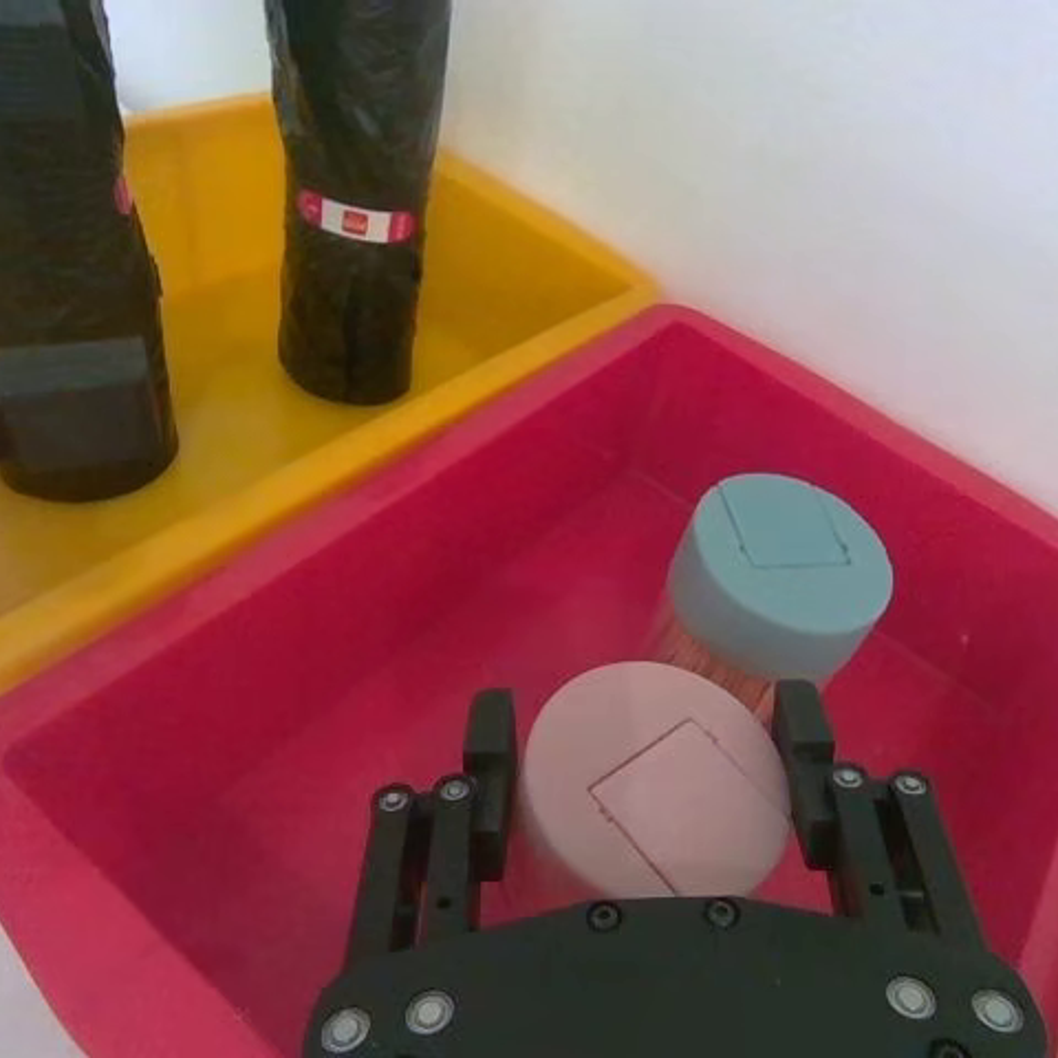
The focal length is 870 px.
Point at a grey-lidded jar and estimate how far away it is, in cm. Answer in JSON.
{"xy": [781, 578], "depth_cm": 18.5}
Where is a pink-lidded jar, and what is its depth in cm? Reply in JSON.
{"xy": [638, 796], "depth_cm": 13.6}
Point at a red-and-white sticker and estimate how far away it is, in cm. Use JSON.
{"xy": [351, 214], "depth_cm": 25.3}
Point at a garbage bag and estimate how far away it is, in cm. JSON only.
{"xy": [29, 210], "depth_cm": 19.0}
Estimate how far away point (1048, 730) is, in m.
0.229
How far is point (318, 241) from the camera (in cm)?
26.2
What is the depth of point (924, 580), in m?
0.275
